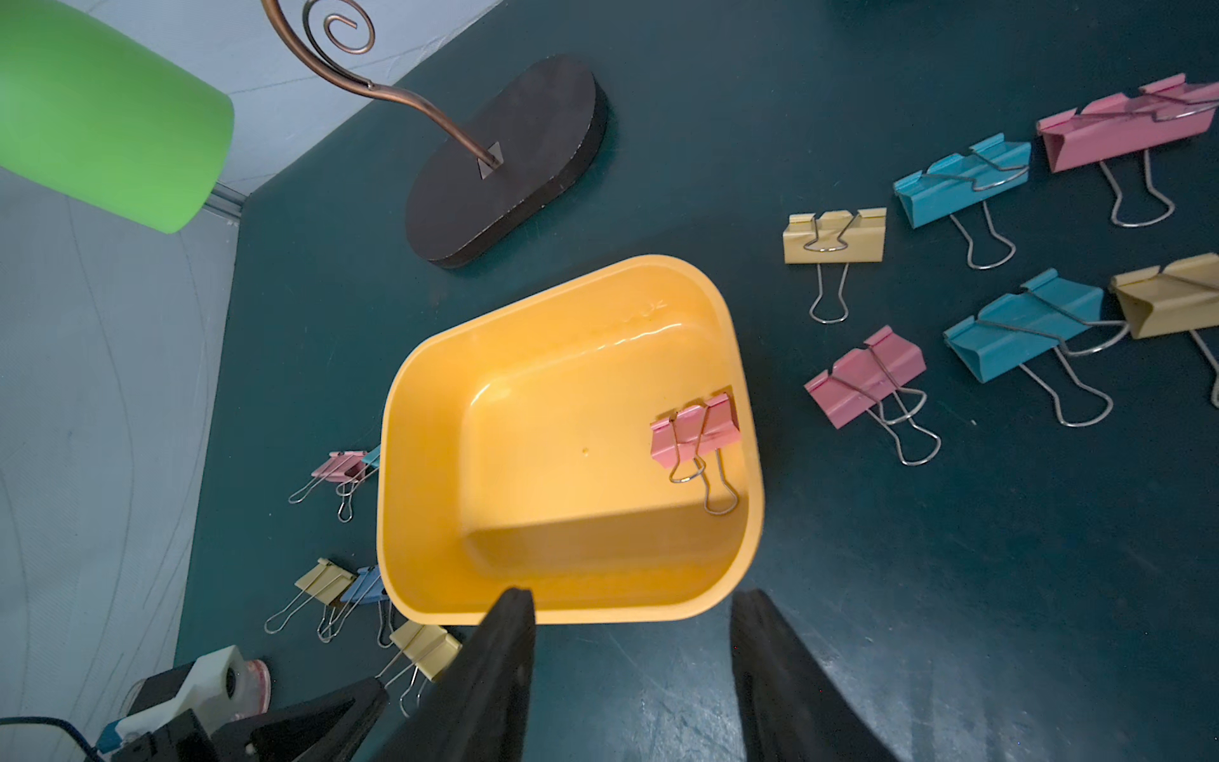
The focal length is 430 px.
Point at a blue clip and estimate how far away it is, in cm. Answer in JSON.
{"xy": [959, 181], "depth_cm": 21.7}
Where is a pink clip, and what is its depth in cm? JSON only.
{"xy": [857, 369], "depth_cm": 22.5}
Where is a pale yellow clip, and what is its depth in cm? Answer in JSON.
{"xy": [840, 236], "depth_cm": 22.3}
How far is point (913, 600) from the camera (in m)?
0.20
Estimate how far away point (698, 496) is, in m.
0.26
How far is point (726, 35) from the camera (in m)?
0.33
